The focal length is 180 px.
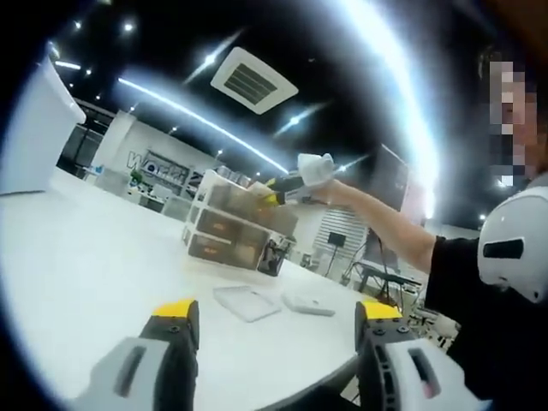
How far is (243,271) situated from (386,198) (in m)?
0.881

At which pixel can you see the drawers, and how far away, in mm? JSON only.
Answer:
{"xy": [235, 229], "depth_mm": 499}

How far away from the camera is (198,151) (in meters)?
4.870

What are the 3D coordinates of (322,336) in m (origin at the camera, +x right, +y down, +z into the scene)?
(0.077, 0.203, 0.251)

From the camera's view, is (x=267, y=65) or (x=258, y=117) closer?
(x=267, y=65)

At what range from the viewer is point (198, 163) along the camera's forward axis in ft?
16.078

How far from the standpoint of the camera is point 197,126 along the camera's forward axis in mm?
3789

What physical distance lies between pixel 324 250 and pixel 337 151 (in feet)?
10.206

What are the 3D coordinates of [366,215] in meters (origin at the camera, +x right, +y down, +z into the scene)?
(0.207, -0.005, 0.385)

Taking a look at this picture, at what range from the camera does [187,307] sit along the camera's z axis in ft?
0.297

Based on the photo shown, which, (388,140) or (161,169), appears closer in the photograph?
(388,140)

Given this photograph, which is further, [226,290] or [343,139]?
[343,139]

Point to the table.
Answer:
(94, 258)

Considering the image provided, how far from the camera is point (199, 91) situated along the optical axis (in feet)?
7.950

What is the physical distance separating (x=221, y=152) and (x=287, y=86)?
3.822 metres

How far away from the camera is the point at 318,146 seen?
3220 mm

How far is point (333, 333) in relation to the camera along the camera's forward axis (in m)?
0.272

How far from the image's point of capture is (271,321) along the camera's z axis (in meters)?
0.263

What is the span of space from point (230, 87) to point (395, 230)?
2.524m
